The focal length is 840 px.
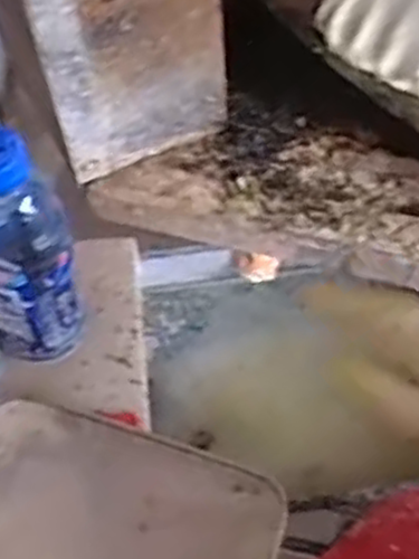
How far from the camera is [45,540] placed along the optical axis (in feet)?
1.90

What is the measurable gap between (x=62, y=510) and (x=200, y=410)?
402mm

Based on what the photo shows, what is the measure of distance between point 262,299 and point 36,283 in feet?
1.55

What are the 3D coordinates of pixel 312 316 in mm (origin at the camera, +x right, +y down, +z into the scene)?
(126, 46, 1033)

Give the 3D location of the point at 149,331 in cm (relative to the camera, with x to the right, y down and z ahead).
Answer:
(-7.1, 6.1, 98.6)

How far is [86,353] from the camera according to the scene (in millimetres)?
666

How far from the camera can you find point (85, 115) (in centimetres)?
55.8

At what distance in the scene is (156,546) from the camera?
22.81 inches

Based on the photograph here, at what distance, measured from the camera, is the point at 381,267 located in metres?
0.64

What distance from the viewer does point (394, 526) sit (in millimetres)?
675

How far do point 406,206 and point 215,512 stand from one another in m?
0.26

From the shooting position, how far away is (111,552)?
1.896 ft

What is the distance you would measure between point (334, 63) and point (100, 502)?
0.35m

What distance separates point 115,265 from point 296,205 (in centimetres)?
17.1

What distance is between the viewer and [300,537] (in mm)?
1128

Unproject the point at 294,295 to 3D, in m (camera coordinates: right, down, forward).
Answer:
(0.105, 0.020, 1.042)

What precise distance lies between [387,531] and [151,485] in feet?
0.68

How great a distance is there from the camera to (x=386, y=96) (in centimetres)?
58.3
